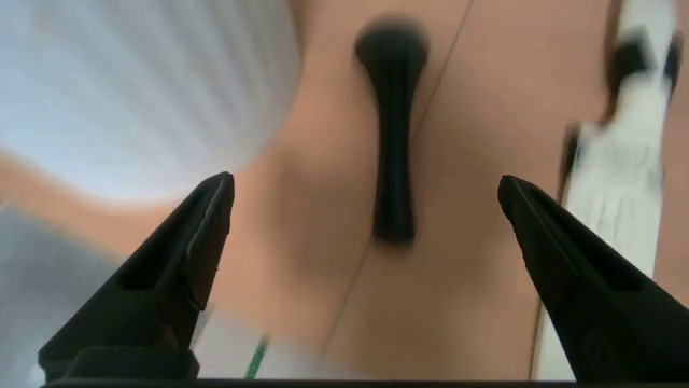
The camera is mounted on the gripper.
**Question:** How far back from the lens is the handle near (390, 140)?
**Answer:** 7.6 in

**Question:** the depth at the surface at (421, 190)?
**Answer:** 7.9 in

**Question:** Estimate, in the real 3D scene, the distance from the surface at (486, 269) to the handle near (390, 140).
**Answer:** 3.4 in

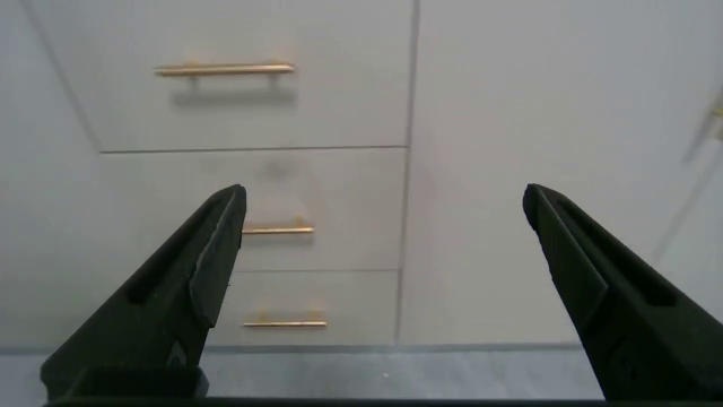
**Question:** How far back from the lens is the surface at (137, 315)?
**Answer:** 2.9 in

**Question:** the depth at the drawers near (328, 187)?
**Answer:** 20.3 in

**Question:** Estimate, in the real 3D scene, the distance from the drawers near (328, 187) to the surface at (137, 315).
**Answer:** 17.6 in

